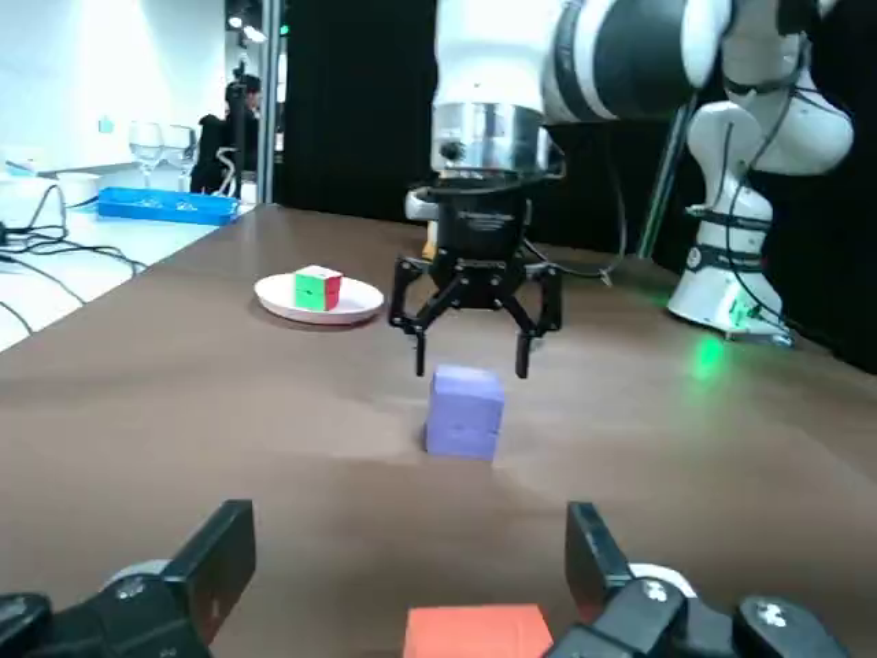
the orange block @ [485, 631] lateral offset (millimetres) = right by 27
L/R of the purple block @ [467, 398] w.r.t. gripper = right
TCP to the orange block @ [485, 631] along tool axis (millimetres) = 67
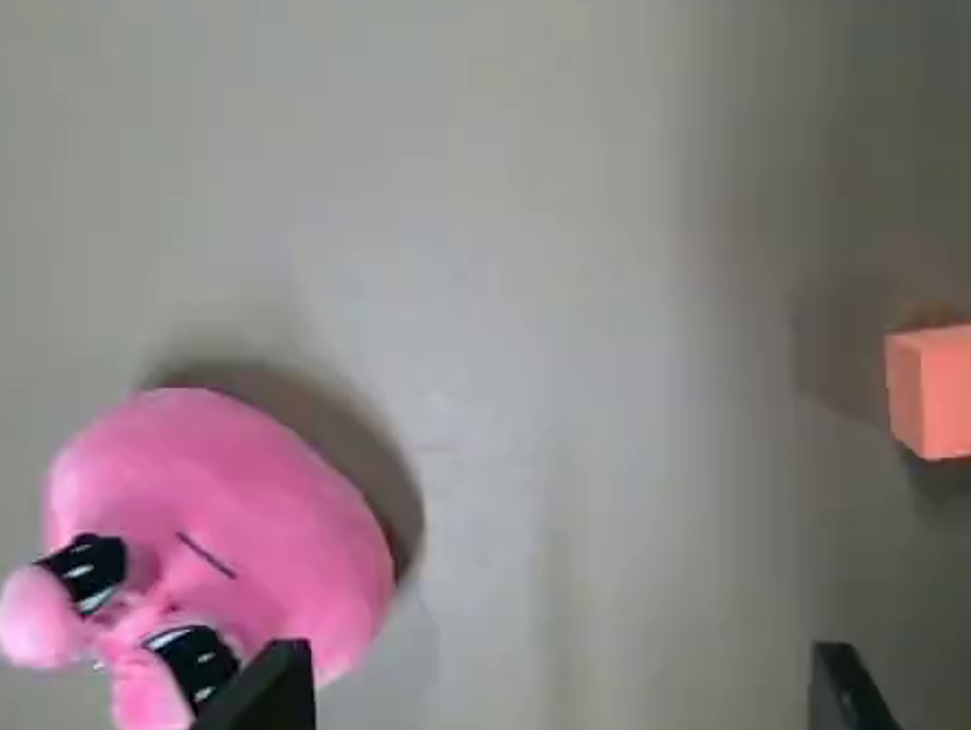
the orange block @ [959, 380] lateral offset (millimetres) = right by 191
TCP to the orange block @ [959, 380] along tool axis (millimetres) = 307
